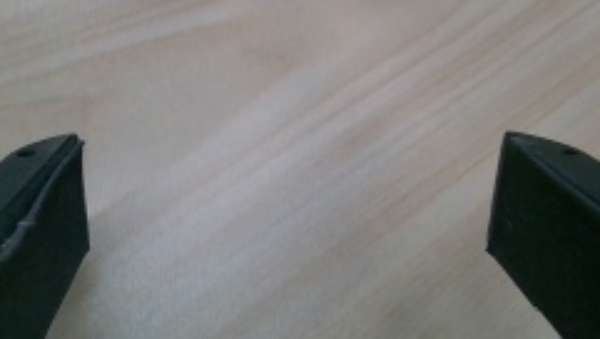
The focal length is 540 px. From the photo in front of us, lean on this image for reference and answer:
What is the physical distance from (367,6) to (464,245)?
74 mm

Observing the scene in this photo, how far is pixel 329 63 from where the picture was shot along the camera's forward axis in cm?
15.0

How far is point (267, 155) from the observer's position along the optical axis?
0.132m

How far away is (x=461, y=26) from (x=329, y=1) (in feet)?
0.138

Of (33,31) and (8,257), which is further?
(33,31)

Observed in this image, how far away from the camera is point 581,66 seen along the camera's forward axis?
0.175 m

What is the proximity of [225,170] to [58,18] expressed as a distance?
6.0 cm

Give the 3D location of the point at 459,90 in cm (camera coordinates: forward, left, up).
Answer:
(15.7, -4.4, 2.2)

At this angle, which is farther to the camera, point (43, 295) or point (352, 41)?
point (352, 41)

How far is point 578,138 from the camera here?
0.162 m

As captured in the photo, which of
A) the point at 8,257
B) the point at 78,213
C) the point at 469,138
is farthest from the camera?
the point at 469,138

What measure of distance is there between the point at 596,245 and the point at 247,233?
0.225 ft

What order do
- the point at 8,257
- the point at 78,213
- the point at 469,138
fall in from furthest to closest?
the point at 469,138 → the point at 78,213 → the point at 8,257

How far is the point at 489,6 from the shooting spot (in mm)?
176

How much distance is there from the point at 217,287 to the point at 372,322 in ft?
0.113

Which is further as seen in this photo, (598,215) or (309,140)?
(309,140)

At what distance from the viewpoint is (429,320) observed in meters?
0.126

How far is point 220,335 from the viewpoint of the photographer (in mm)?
112

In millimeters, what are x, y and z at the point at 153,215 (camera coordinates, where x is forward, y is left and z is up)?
(118, 33, -10)

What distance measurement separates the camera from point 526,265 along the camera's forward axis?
0.093 m

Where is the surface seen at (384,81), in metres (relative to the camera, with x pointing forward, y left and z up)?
(0.152, -0.023, 0.025)

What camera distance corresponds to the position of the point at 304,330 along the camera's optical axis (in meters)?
0.118
